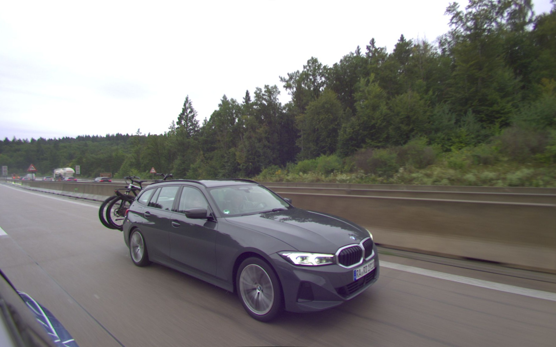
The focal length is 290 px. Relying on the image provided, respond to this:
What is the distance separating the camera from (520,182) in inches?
831

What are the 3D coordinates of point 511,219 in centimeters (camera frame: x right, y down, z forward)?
(389, 75, 472)

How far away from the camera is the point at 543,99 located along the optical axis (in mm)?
34211

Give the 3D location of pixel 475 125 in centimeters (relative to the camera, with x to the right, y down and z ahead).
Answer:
(2689, -613, 3859)

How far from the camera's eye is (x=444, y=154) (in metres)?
36.0

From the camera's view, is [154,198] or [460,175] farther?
[460,175]

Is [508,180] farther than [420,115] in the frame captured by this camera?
No

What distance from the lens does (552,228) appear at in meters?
4.39

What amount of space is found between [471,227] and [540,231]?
889 millimetres

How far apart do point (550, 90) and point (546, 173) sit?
93.9 ft

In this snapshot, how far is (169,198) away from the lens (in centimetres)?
658

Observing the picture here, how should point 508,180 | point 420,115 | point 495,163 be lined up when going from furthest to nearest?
1. point 420,115
2. point 495,163
3. point 508,180

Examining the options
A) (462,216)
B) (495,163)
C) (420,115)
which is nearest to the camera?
(462,216)

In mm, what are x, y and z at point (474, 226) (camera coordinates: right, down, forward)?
(3493, 920, 5030)

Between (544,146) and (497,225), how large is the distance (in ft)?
81.7

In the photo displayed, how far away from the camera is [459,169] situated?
25.5m

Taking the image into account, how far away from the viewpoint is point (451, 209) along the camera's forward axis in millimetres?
5271

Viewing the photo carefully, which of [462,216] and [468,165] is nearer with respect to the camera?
[462,216]

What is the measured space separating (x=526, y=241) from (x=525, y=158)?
24923mm

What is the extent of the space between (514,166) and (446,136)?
58.5ft

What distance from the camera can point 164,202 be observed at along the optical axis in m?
6.43

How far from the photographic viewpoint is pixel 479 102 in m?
47.0

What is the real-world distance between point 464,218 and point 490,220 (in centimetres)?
37
